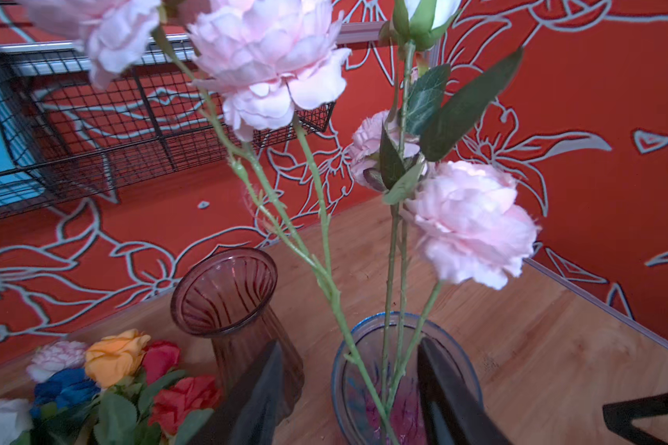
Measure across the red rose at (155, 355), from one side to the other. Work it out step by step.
Physical size ≈ 4.2 cm
Edge pixels: (148, 346), (167, 371)
Size in pixels = sqrt((167 - 148)^2 + (371 - 346)^2) = 31 px
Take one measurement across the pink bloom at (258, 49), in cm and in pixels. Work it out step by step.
Physical size ≈ 6.1 cm
Edge pixels: (206, 72), (331, 19)
Size in pixels = sqrt((331 - 206)^2 + (72 - 19)^2) = 136 px
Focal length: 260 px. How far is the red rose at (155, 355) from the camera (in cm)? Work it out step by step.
Depth = focal length * physical size / size in pixels = 260 * 4.2 / 31 = 35.2 cm
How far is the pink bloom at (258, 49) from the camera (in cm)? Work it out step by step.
Depth = focal length * physical size / size in pixels = 260 * 6.1 / 136 = 11.7 cm
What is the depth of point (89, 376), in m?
0.33
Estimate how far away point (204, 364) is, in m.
0.41
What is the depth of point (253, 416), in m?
0.07
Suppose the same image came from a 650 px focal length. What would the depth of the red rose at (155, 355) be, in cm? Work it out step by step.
Depth = focal length * physical size / size in pixels = 650 * 4.2 / 31 = 88.1 cm
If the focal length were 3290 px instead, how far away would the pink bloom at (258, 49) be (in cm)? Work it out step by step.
Depth = focal length * physical size / size in pixels = 3290 * 6.1 / 136 = 147.6 cm
